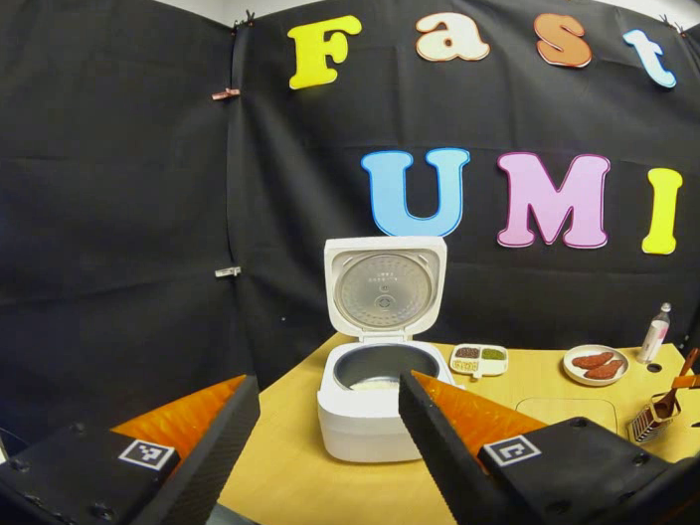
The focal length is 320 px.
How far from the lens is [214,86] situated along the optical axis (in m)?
0.92

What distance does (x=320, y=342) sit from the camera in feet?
3.86

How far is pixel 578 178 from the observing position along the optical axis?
0.73 meters

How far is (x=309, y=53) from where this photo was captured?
35.11 inches

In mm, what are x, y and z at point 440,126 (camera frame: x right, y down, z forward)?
(282, -451, 844)

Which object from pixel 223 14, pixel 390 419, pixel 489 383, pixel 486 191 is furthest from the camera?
pixel 223 14

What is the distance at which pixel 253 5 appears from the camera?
2.940 feet

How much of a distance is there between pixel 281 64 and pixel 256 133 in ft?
1.06

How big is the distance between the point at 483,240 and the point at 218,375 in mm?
1066

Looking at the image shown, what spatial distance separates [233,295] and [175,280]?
26.8 centimetres

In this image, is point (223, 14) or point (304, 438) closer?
point (304, 438)

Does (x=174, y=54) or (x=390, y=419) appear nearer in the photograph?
(x=390, y=419)

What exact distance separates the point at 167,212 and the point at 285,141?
1.597ft

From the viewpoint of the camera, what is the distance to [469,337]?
3.176 feet

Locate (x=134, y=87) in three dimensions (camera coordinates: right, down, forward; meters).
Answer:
(-0.637, -0.583, 0.649)

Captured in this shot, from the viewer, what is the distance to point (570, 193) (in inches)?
29.48

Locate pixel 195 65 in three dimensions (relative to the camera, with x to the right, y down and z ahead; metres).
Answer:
(-0.537, -0.789, 0.821)

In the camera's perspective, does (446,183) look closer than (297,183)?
Yes

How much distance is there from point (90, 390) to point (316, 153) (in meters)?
1.11

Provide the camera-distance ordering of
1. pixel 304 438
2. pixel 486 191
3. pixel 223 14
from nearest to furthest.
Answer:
pixel 304 438
pixel 486 191
pixel 223 14

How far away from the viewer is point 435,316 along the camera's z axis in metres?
0.67

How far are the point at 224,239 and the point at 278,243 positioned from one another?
0.660 feet

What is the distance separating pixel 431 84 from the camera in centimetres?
81.2
